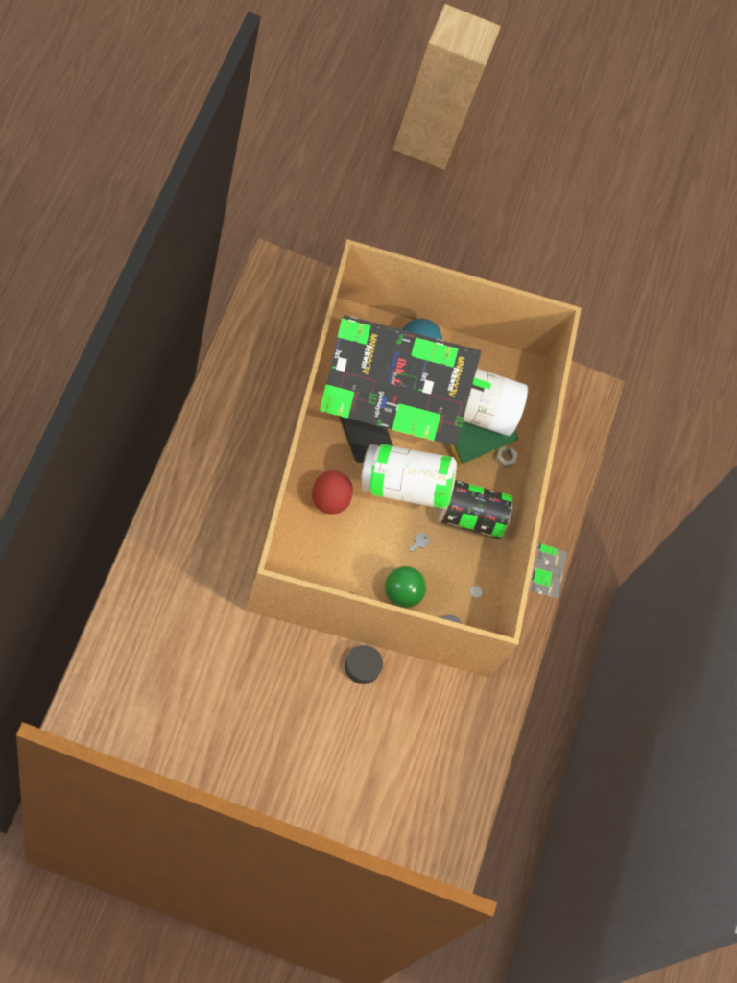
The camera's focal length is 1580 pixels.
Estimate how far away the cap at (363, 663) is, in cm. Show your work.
Physical span ≈ 6.2 cm
Endpoints: (355, 682), (372, 647)
Span in pixels = sqrt((372 - 355)^2 + (682 - 647)^2) = 39 px
Distance from the camera = focal length * physical span / span in pixels = 1580 * 6.2 / 39 = 251.2 cm
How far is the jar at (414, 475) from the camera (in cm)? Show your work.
Physical span ≈ 14.4 cm
Endpoints: (362, 466), (453, 483)
Span in pixels = sqrt((453 - 362)^2 + (483 - 466)^2) = 93 px
Distance from the camera = focal length * physical span / span in pixels = 1580 * 14.4 / 93 = 244.6 cm
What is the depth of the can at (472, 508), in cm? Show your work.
Physical span ≈ 10.0 cm
Endpoints: (450, 502), (510, 519)
Span in pixels = sqrt((510 - 450)^2 + (519 - 502)^2) = 62 px
Distance from the camera = focal length * physical span / span in pixels = 1580 * 10.0 / 62 = 254.8 cm
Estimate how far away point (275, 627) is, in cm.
245.8
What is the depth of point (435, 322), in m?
2.713
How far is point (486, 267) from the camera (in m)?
3.788
